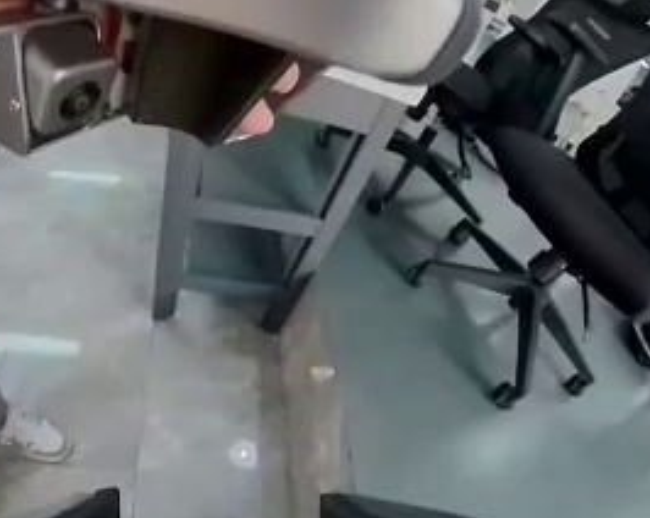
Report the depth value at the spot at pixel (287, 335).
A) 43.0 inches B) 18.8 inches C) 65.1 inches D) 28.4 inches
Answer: A) 43.0 inches
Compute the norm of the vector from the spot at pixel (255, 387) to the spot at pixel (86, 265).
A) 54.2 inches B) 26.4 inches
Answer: B) 26.4 inches
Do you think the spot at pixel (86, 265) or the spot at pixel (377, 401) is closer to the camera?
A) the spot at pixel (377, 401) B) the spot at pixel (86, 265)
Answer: A) the spot at pixel (377, 401)
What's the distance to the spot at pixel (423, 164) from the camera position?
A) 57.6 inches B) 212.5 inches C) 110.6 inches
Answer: A) 57.6 inches
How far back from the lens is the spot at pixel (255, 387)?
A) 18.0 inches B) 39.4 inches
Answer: B) 39.4 inches
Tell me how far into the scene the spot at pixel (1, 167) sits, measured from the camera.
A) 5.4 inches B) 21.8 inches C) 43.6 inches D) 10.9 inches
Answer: C) 43.6 inches
